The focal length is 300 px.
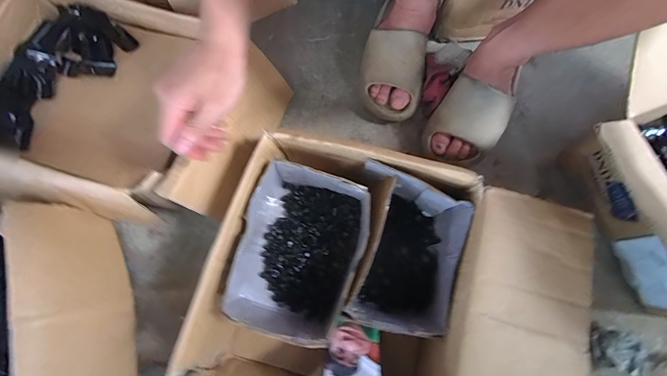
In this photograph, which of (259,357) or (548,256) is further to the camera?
(259,357)

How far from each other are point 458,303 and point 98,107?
589 mm

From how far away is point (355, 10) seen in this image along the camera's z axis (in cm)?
60.0

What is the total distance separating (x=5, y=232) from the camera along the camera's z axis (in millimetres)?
366

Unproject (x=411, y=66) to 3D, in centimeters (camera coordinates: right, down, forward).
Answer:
(12.8, -20.0, 49.7)

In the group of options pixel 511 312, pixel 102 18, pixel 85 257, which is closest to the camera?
pixel 511 312

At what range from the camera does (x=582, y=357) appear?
1.062 feet

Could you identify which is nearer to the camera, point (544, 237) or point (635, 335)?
point (544, 237)

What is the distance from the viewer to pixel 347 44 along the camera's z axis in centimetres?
58.5

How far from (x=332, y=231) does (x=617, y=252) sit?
43.7 centimetres

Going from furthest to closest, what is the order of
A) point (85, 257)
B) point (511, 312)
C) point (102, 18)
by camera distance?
point (102, 18)
point (85, 257)
point (511, 312)

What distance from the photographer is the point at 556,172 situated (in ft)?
1.708

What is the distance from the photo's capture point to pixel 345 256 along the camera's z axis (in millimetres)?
437

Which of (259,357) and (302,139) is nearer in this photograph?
(302,139)

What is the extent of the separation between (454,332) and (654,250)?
0.318 metres

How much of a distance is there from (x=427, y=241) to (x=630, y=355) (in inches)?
12.20

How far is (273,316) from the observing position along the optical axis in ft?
1.447

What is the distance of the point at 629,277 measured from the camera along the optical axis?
455 mm

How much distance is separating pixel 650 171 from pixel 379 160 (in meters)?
0.306

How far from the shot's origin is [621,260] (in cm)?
45.6

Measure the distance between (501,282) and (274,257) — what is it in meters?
0.305

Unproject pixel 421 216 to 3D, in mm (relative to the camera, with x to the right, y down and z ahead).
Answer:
(136, 44, 468)

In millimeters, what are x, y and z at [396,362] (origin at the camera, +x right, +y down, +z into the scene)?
(108, 298, 516)
